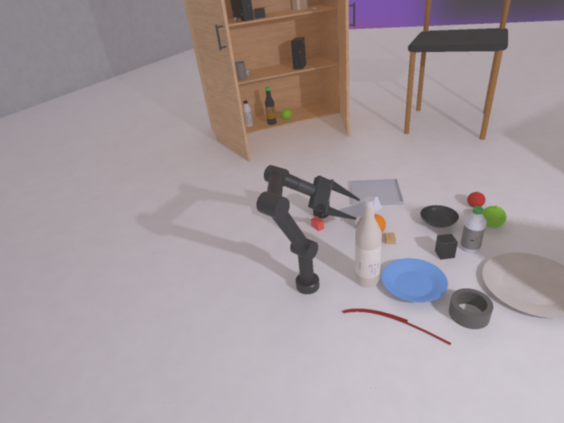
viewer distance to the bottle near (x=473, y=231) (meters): 1.2
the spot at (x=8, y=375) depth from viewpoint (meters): 1.0
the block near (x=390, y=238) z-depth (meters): 1.3
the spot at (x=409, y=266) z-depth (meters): 1.2
